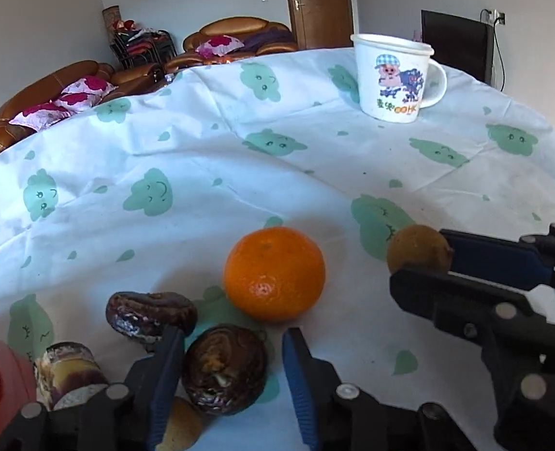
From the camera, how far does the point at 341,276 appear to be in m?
0.156

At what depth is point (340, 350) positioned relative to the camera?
0.413 ft

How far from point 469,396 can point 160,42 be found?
4327 millimetres

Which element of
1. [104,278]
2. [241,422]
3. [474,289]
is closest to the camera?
[474,289]

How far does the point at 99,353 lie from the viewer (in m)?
0.125

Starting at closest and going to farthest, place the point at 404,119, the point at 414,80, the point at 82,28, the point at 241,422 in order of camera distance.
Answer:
the point at 241,422 < the point at 414,80 < the point at 404,119 < the point at 82,28

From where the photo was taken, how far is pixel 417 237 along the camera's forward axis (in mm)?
107

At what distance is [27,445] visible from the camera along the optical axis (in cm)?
3.5

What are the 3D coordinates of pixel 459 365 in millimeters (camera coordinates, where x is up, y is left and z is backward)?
(-63, -92, -113)

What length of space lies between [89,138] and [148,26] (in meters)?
4.407

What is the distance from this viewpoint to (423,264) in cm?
10.2

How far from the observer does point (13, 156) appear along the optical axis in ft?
0.761

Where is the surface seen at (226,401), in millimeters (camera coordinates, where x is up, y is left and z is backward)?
(-65, 18, -95)

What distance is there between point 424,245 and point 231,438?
10.9 cm

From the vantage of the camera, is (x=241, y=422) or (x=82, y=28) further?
(x=82, y=28)

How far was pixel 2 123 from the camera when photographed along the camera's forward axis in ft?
4.908

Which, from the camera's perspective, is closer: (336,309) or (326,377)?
(326,377)

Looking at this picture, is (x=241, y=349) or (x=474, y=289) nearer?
(x=474, y=289)

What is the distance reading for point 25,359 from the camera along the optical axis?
0.366ft

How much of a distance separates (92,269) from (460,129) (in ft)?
1.306

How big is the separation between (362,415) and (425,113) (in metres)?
0.379

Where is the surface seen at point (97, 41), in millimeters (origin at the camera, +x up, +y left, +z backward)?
(2623, 2254, -2887)

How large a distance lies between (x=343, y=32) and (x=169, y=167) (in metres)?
4.325
